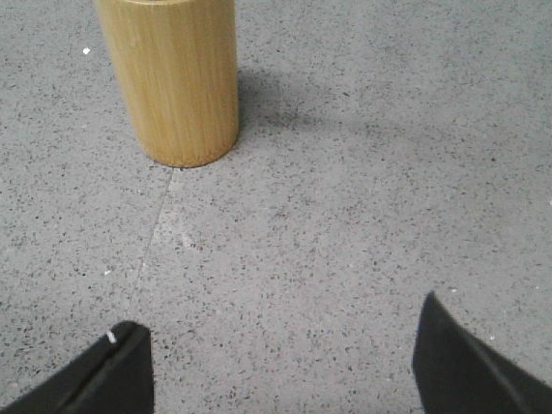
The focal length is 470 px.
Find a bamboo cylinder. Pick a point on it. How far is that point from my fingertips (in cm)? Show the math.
Where the fingertips would meet: pixel (283, 351), depth ~ 11.7 cm
Bamboo cylinder: pixel (172, 47), depth ~ 26.9 cm
Forward = object depth - fingertip depth = 26.9 - 11.7 = 15.2 cm
Right of the fingertips ~ -5.8 cm
Down from the fingertips ~ -12.9 cm
Distance = sqrt(forward**2 + right**2 + down**2) = sqrt(15.2**2 + (-5.8)**2 + (-12.9)**2) = 20.8 cm
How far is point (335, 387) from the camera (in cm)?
26.7
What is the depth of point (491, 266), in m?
0.310
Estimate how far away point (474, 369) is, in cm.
8.6
